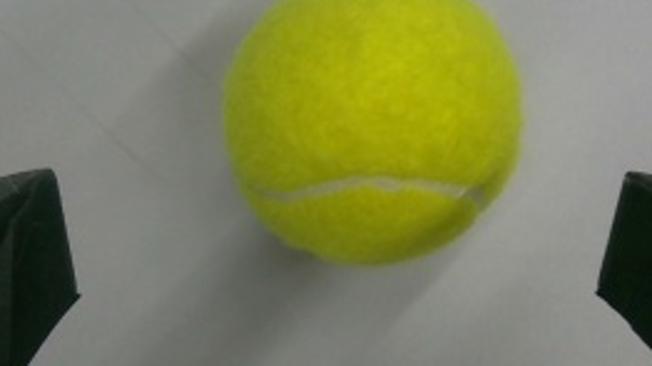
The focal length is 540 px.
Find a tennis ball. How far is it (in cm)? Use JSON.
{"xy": [369, 108], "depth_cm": 9.6}
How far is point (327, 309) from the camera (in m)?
0.163
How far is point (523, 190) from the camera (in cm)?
16.7
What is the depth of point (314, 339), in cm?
16.3
